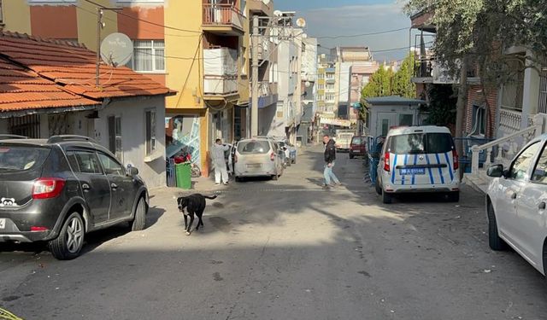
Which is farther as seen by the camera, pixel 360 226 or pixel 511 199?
pixel 360 226

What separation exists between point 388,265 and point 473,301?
62.6 inches

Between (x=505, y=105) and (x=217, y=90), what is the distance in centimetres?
1192

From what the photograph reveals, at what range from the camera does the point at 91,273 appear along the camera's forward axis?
22.2ft

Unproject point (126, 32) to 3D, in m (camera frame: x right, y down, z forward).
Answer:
(-6.45, -5.57, 24.33)

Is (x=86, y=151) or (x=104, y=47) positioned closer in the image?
(x=86, y=151)

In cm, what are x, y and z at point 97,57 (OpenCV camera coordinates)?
(-419, -244, 1326)

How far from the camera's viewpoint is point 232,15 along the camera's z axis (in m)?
25.3

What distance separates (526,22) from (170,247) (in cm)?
695

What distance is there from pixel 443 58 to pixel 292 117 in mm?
44854

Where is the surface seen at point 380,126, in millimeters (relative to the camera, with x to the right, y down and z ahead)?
(7305, -2270, 37875)

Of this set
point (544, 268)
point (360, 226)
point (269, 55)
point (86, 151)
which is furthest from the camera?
point (269, 55)

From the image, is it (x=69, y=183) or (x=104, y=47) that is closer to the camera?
(x=69, y=183)

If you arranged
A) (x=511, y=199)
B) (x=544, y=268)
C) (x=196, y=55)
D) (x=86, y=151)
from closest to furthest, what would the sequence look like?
1. (x=544, y=268)
2. (x=511, y=199)
3. (x=86, y=151)
4. (x=196, y=55)

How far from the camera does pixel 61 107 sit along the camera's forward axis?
1072cm

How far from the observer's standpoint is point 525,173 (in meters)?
6.41

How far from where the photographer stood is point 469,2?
9.75 meters

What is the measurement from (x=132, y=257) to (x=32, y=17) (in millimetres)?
19451

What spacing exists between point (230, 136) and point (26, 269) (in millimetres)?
25988

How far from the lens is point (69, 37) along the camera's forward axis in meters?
24.0

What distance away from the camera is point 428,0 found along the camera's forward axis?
1077cm

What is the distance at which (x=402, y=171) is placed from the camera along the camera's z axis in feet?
42.3

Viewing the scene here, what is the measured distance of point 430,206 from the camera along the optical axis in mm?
12883
